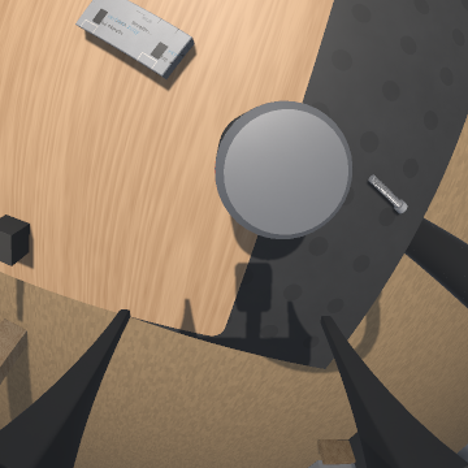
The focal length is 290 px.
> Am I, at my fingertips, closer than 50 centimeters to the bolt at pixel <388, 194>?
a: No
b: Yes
b
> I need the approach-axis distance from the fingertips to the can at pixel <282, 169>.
1.5 centimeters
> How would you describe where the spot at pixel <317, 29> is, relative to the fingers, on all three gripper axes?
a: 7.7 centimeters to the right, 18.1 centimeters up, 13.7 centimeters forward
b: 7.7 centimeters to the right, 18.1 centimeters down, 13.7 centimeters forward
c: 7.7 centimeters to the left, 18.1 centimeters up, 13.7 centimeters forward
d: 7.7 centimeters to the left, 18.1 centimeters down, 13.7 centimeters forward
a
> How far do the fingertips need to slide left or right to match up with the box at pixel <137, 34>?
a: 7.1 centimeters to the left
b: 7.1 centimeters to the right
a
